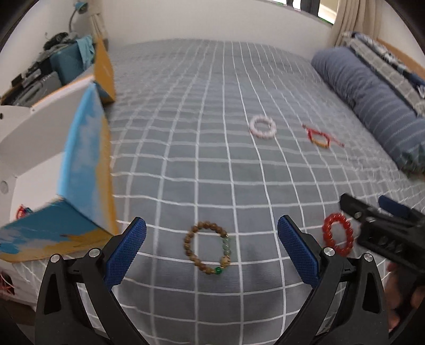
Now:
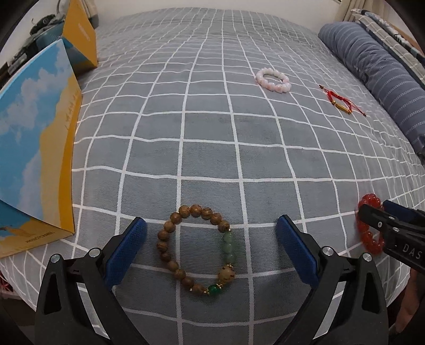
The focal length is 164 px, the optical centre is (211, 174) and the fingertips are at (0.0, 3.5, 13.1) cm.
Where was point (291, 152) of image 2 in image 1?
[269, 187]
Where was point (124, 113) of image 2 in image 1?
[153, 157]
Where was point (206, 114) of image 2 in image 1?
[212, 162]
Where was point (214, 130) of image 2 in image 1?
[218, 173]
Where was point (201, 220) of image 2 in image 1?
[210, 230]
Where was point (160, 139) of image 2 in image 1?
[182, 178]
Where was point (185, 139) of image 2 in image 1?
[198, 179]
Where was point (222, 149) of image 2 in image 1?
[223, 187]
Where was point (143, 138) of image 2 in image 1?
[170, 177]
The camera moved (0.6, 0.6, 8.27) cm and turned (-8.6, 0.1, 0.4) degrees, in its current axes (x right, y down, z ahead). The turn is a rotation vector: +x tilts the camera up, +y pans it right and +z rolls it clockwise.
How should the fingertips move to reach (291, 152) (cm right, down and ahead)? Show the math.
Same point in image 1: (269, 187)
Lens distortion: too large to triangulate
Depth by eye ≈ 14.6 cm
Right of the camera ≈ 7.9 cm
Down from the camera ≈ -2.1 cm
From the fingertips = (right, down, depth) - fingertips = (7.9, -2.1, 14.6) - (0.0, 3.5, 13.1) = (7.9, -5.6, 1.5) cm
Between the fingers? no
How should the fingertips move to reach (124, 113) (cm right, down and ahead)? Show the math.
Same point in image 1: (153, 157)
Lens distortion: too large to triangulate
Depth by eye ≈ 15.9 cm
Right of the camera ≈ -10.0 cm
Down from the camera ≈ -6.9 cm
From the fingertips = (right, down, depth) - fingertips = (-10.0, -6.9, 15.9) - (0.0, 3.5, 13.1) = (-10.0, -10.4, 2.8) cm
Between the fingers? no
